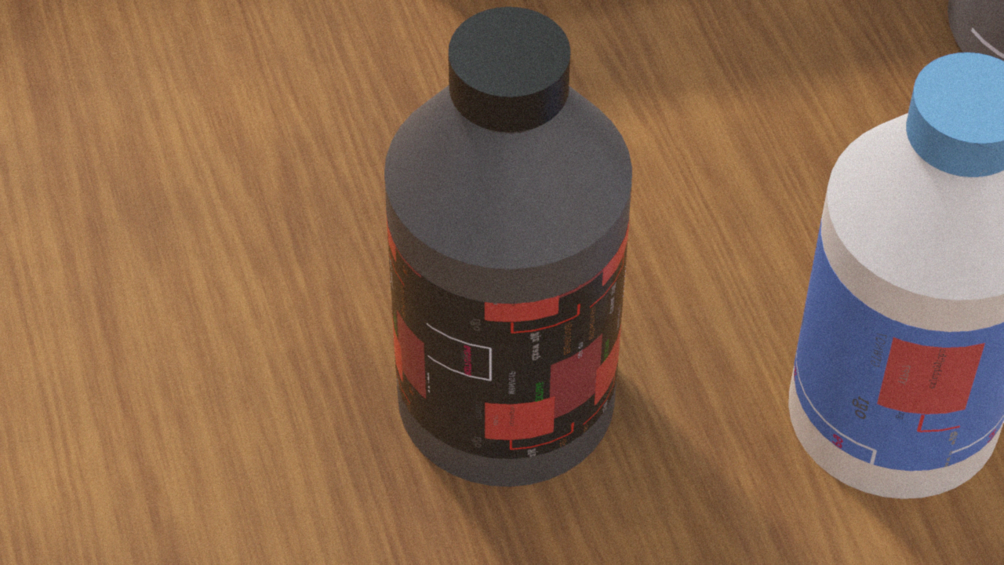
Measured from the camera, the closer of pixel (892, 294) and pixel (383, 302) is pixel (892, 294).
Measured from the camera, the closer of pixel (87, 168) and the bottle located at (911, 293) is the bottle located at (911, 293).
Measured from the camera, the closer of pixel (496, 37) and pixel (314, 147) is pixel (496, 37).
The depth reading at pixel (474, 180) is 21.9 in.
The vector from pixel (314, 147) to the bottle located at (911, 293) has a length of 9.1 in.
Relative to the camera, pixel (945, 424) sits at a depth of 24.1 in.
